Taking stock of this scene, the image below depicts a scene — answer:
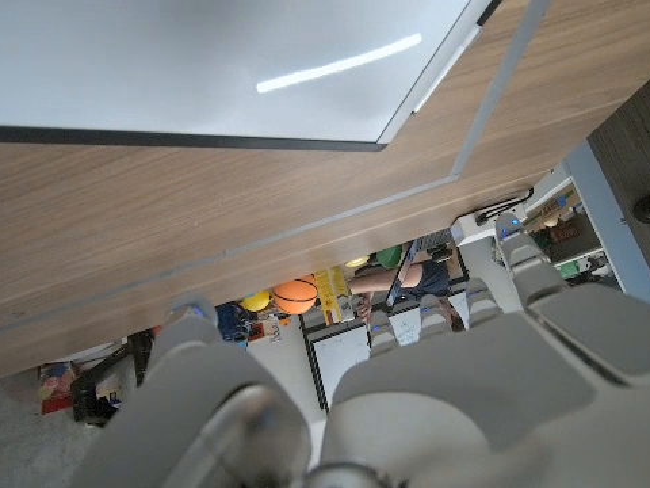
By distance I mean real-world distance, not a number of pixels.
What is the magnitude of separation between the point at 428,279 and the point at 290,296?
0.828m

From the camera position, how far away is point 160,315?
66.7 centimetres

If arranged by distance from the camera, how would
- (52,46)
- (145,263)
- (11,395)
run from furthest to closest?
1. (11,395)
2. (145,263)
3. (52,46)

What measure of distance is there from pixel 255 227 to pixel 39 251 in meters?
0.195

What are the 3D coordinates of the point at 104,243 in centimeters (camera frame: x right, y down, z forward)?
(-21.9, 0.1, 34.0)

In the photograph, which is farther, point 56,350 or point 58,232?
point 56,350

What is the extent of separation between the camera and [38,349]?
0.633 meters

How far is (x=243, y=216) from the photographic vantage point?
14.18 inches

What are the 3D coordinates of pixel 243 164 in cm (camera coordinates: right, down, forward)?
(-6.8, -6.2, 27.6)

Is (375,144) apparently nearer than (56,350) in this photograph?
Yes

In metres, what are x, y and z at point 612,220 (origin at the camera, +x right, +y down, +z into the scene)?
(1.376, -0.107, 1.259)

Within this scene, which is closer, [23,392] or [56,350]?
[56,350]

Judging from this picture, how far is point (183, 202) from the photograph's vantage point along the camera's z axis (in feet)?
1.008

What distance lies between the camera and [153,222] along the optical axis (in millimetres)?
328

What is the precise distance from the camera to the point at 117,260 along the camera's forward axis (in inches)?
15.15

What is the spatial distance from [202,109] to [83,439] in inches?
56.64

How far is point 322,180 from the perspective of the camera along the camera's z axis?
331 millimetres

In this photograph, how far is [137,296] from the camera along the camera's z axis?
0.516 metres

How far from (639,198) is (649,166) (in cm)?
10.6

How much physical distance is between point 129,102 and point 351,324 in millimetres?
2185

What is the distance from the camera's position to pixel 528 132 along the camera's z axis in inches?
13.55

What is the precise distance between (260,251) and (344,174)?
203 millimetres

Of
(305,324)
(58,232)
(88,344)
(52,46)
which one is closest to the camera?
(52,46)
